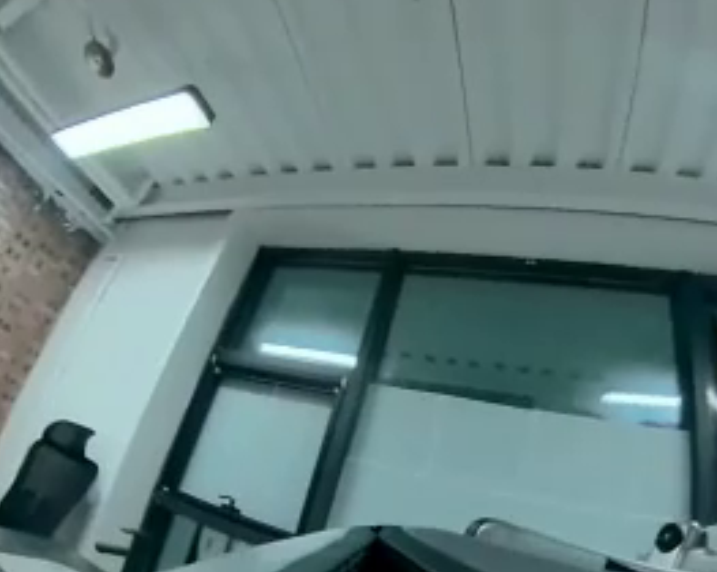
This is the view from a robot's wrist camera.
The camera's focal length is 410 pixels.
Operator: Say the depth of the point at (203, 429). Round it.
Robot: 209 centimeters
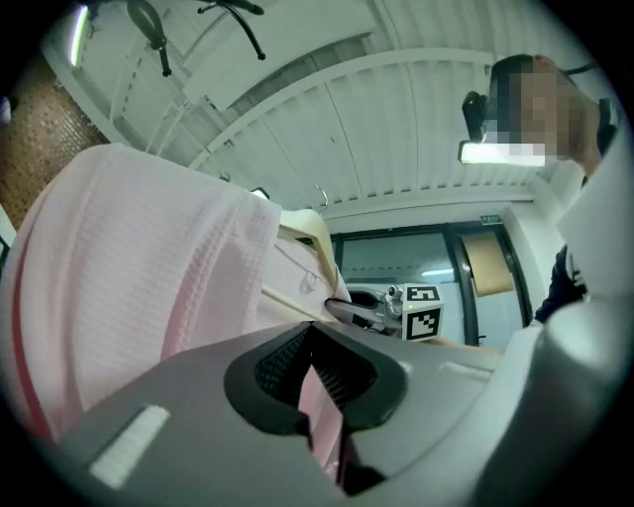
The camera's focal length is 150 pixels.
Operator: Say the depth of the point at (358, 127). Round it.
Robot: 118 centimeters
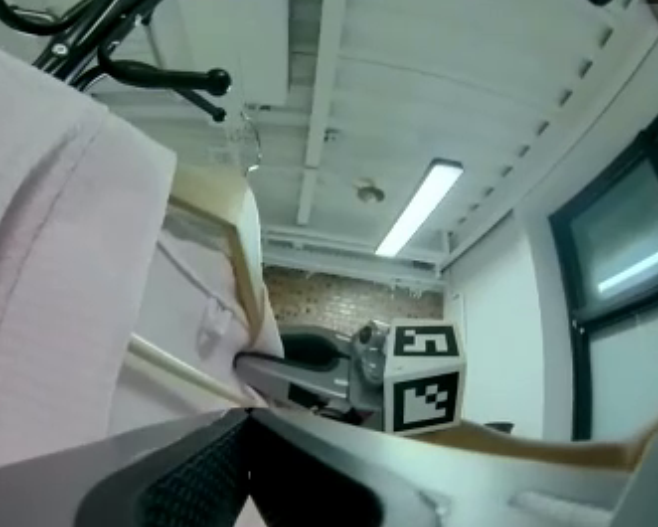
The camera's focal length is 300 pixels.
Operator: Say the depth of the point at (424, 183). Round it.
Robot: 180 centimeters
